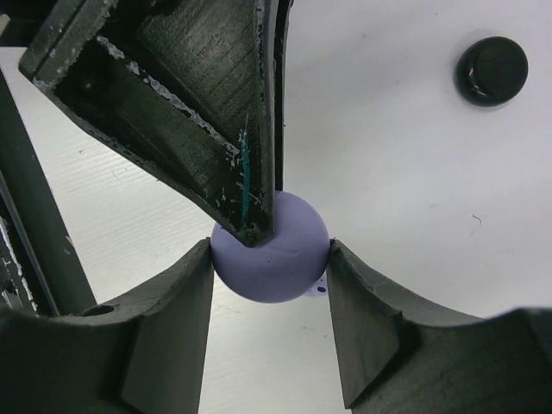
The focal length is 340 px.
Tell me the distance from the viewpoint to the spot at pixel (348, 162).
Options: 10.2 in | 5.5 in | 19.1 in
10.2 in
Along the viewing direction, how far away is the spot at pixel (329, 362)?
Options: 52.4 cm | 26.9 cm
26.9 cm
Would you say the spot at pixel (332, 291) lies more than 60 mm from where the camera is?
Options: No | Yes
Yes
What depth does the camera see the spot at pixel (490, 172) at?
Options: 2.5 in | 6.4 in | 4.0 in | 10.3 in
10.3 in
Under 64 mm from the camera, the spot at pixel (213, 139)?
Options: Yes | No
No
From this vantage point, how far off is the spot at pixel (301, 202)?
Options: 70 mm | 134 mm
134 mm
